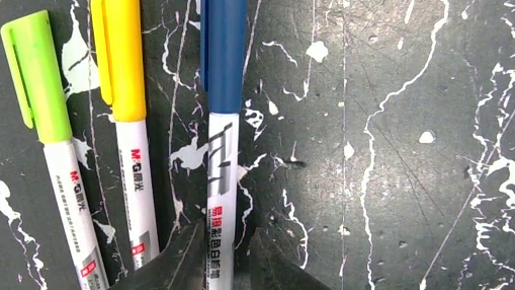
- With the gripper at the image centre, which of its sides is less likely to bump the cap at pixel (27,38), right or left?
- right
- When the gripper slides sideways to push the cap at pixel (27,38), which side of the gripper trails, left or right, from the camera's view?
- right
